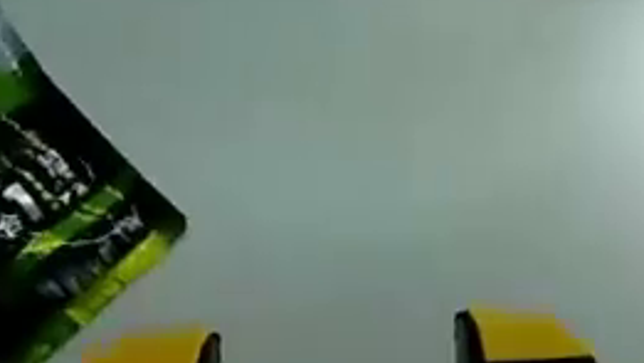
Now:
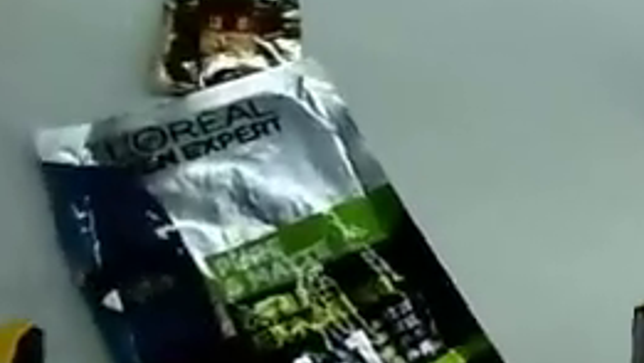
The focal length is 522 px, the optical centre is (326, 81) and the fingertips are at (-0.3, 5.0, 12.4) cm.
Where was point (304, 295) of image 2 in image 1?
out of view
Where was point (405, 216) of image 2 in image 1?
[46, 79]
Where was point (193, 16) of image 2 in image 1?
out of view
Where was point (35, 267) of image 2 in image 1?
out of view
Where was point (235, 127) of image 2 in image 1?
out of view
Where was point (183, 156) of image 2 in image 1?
out of view
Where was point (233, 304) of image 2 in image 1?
out of view
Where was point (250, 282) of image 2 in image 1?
out of view
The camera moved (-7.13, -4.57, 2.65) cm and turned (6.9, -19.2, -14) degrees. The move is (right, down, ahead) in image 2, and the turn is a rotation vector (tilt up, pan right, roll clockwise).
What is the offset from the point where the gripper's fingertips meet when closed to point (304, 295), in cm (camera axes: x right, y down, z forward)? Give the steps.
Match in image 1: out of view, so can't triangulate
Depth ≈ 16.0 cm
Right of the camera ≈ -0.7 cm
Down from the camera ≈ 7.0 cm
Offset = (right, down, depth) - fingertips = (-0.7, 7.0, 16.0) - (-0.3, 5.0, 12.4) = (-0.4, 2.0, 3.6) cm
Between the fingers? no
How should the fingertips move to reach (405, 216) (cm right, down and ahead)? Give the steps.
Match in image 1: (46, 79)
Lens distortion: too large to triangulate
Depth ≈ 18.6 cm
Right of the camera = (x - centre x) · depth / focal length = (405 - 326) · 18.6 / 522 = 2.8 cm
Down from the camera = (y - centre y) · depth / focal length = (216 - 81) · 18.6 / 522 = 4.8 cm
Offset = (right, down, depth) - fingertips = (2.8, 4.8, 18.6) - (-0.3, 5.0, 12.4) = (3.1, -0.2, 6.2) cm
Between the fingers? no
